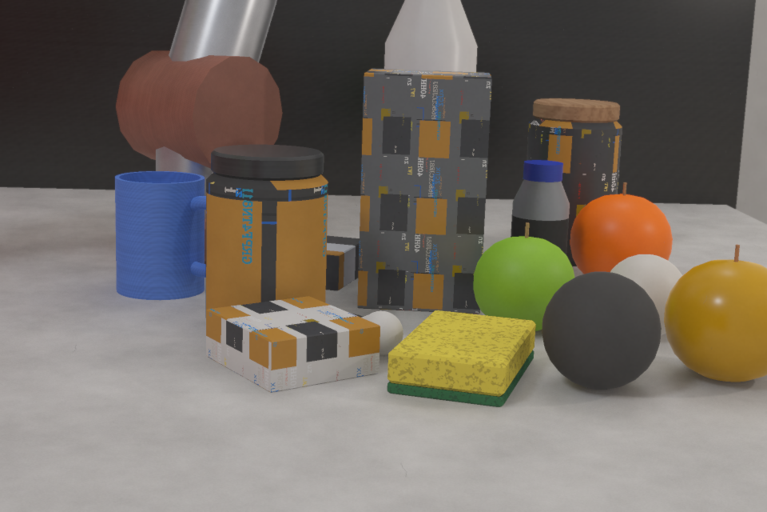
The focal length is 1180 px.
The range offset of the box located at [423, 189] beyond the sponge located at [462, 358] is 18.1 centimetres.
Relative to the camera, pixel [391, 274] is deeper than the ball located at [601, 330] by 19.6 centimetres.
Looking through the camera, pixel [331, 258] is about 90.2 centimetres away.
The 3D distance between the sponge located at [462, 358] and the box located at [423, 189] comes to 21.0 centimetres.
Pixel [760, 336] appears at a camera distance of 67.5 centimetres.
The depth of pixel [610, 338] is 65.2 centimetres.
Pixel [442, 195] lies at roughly 83.5 centimetres from the camera.
